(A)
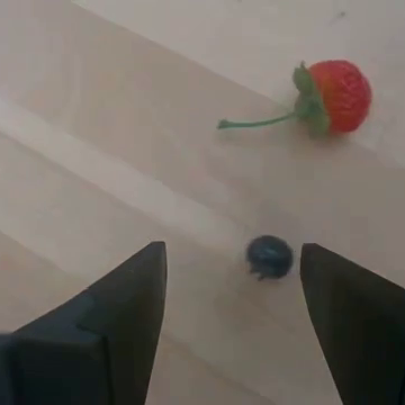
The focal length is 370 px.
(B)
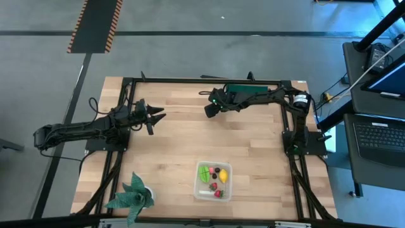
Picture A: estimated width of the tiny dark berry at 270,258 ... 0.6 inches
